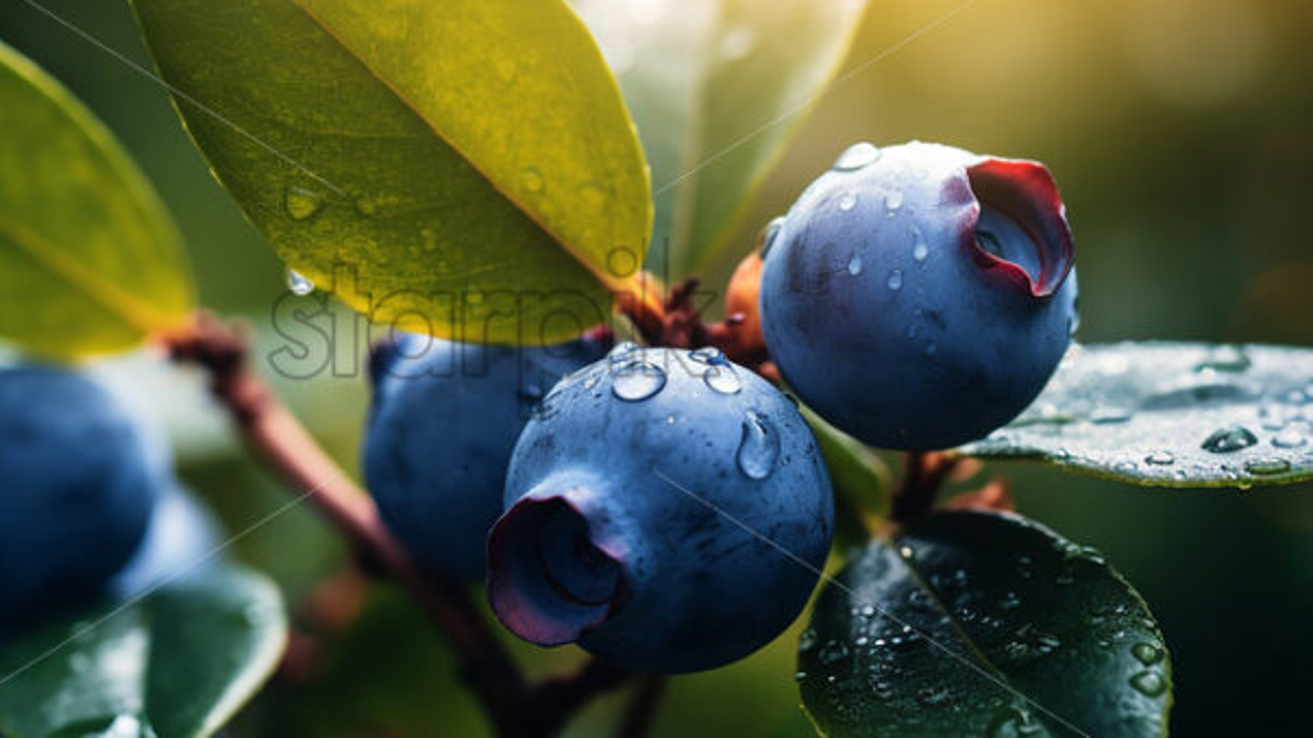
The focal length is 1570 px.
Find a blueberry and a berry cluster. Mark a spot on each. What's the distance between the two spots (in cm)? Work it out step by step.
Blueberry: at (663, 514), depth: about 6.2 cm
Berry cluster: at (710, 438), depth: about 6.3 cm
Offset across the image: about 0.4 cm
Depth offset = 6.3 - 6.2 = 0.1 cm
Distance = sqrt(offset across the image^2 + depth offset^2) = sqrt(0.4^2 + 0.1^2) = 0.4 cm
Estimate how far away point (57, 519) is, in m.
0.091
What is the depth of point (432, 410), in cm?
7.7
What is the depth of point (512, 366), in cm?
7.7
